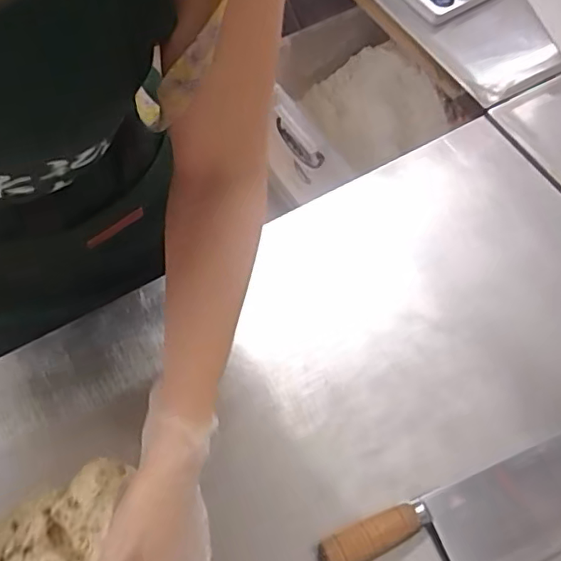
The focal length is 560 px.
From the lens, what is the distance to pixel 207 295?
1.303 feet

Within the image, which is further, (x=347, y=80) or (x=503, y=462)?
(x=347, y=80)

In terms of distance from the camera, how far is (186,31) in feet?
0.956

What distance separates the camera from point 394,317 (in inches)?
24.55

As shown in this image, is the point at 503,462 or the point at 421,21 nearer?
the point at 503,462

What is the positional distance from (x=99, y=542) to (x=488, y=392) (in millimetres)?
403

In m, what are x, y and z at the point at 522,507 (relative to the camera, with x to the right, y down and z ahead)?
(0.226, 0.213, 0.548)

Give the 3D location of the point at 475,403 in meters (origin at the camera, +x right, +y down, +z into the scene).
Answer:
(0.200, 0.126, 0.593)

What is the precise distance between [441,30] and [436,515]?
661mm

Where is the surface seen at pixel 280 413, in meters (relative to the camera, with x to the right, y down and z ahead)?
(0.000, 0.133, 0.565)

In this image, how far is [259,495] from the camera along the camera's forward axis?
1.751 ft

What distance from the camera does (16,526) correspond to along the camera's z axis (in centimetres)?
43.1

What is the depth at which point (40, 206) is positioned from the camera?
0.444m

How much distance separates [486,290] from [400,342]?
0.128 m

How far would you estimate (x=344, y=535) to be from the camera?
501 mm

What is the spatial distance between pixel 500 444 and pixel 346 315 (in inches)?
7.76

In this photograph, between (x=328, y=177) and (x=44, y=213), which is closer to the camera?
(x=44, y=213)

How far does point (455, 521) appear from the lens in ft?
1.742

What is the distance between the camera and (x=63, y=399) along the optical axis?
1.781 feet

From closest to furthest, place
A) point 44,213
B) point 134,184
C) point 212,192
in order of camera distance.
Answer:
point 212,192
point 44,213
point 134,184

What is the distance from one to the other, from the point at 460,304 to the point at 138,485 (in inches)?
16.13

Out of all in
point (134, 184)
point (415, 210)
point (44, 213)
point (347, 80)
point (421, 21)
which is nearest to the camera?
point (44, 213)

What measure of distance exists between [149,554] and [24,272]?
0.270 metres
